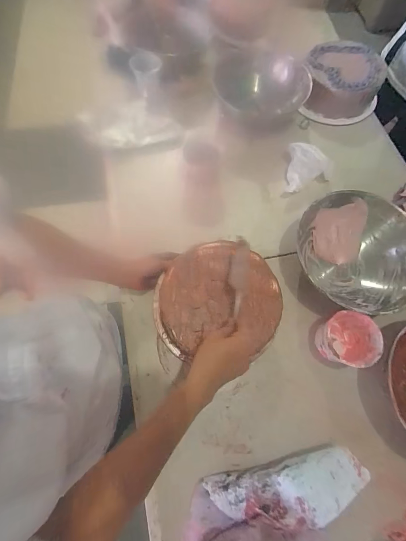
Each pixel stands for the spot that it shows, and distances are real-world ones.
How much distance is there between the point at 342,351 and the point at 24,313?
1.690 feet

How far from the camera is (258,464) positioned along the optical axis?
17.39 inches

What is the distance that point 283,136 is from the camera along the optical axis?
2.288ft

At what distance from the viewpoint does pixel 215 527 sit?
15.81 inches

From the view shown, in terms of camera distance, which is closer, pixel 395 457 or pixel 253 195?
pixel 395 457

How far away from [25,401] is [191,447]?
0.33 meters

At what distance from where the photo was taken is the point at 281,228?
0.59 m

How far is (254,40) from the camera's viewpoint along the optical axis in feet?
2.51

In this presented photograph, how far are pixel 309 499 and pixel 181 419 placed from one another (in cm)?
24.4

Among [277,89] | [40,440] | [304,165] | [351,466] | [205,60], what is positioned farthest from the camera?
[205,60]

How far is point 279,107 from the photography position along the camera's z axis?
0.69 metres

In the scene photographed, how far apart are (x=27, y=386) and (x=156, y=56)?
0.78m

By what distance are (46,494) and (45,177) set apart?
24.09 inches

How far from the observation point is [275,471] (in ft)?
1.33

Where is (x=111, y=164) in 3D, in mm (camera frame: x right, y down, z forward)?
(-221, -256, 649)

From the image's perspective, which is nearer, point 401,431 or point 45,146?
point 401,431

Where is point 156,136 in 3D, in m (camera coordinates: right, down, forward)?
(-0.119, -0.346, 0.693)

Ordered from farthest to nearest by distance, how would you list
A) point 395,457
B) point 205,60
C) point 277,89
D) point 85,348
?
point 205,60, point 277,89, point 395,457, point 85,348

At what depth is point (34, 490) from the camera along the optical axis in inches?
7.87

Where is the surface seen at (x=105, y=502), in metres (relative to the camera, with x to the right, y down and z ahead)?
(-0.092, 0.218, 0.252)

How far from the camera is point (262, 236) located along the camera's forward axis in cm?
59.2

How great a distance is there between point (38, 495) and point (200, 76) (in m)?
0.87
